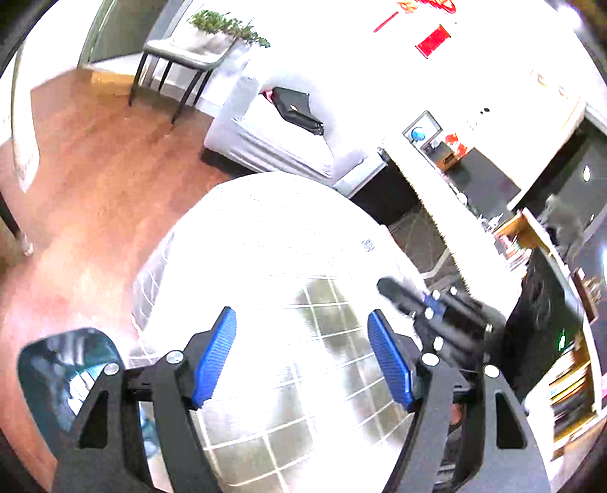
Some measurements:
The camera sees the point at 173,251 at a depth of 16.4 centimeters.
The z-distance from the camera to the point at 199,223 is 19.3 centimeters.
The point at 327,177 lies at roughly 111.7 centimeters from the camera.
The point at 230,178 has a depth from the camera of 109.5 centimeters.
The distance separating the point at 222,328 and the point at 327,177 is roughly 110.8 centimeters.
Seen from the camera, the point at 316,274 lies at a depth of 25.6 centimeters.
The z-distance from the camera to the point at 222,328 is 9.9 centimeters.
